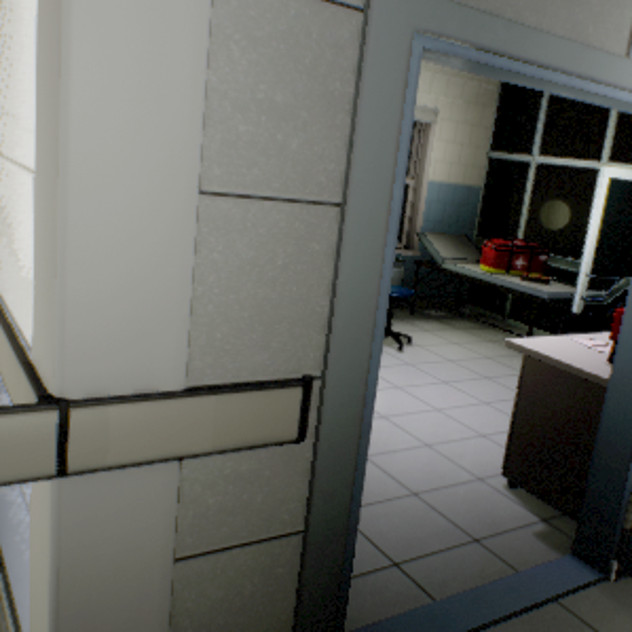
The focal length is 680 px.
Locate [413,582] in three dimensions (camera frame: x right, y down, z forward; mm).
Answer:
(435, 1160, 2910)

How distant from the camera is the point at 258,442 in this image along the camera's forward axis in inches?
71.8

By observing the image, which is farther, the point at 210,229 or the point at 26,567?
the point at 26,567

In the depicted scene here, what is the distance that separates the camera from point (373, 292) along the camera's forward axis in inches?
75.4

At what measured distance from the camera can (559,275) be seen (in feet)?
25.0

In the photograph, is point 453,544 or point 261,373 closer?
point 261,373

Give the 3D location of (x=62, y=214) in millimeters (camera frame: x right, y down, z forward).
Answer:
(-521, -212, 1472)

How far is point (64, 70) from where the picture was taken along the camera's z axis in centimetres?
141

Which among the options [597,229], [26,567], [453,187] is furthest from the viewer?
[453,187]

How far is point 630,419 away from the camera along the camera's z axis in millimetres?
2880

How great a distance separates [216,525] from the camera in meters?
1.89

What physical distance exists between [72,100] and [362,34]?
28.6 inches

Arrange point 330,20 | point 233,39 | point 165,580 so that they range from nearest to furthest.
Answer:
point 233,39
point 330,20
point 165,580

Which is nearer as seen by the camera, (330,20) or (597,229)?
(330,20)

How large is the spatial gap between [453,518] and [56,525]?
2.33m

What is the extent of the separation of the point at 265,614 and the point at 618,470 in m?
1.77

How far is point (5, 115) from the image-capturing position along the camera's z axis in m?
2.33

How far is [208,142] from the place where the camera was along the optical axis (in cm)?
160

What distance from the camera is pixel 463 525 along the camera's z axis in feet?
11.2

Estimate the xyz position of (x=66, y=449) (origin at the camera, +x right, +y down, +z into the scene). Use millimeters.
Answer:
(-549, 298, 1572)

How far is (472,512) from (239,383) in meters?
2.21

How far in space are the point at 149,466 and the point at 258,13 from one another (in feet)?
3.65

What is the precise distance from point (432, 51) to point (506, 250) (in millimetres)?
5526
